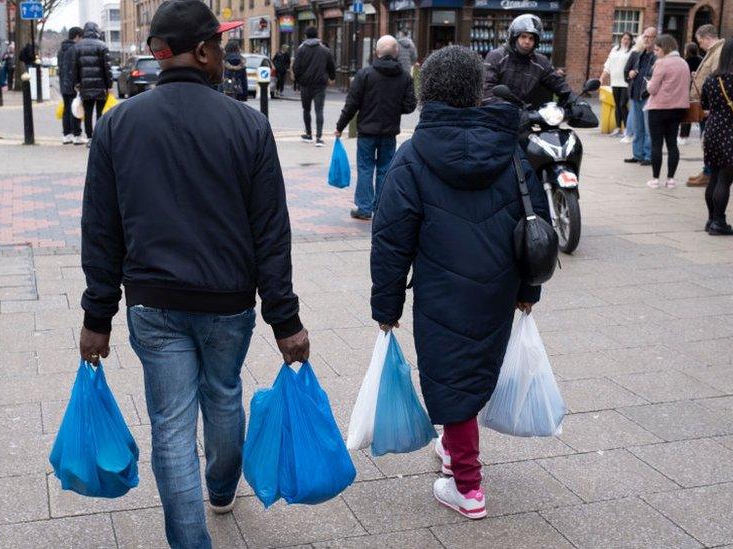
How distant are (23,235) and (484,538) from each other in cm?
590

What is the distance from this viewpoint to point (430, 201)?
3.23m

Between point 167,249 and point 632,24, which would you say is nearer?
point 167,249

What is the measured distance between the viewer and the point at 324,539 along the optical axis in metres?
3.27

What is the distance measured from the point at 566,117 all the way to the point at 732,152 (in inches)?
70.7

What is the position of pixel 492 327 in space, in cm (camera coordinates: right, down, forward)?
(43, 18, 328)

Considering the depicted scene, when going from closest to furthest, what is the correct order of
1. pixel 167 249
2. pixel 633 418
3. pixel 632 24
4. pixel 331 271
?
pixel 167 249
pixel 633 418
pixel 331 271
pixel 632 24

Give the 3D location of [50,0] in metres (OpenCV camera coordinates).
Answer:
(-17.04, -14.81, 51.00)

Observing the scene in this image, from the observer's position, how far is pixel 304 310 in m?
6.08

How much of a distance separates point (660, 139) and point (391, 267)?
8440 millimetres

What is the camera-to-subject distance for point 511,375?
136 inches

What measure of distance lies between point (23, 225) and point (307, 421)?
20.7 ft

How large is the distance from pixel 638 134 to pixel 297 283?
25.8 ft

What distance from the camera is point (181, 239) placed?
2.65 m

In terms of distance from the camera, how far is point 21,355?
5.04 meters

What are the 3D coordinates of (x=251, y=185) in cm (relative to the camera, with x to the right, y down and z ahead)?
(-33, -26, 275)

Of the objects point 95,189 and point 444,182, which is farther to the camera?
point 444,182

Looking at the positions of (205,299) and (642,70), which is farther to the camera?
(642,70)

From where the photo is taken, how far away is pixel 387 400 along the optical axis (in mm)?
3378

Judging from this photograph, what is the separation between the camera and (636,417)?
173 inches

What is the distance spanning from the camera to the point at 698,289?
6.68m

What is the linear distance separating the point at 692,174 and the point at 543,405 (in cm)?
978

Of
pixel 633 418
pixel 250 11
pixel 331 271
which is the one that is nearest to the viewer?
pixel 633 418
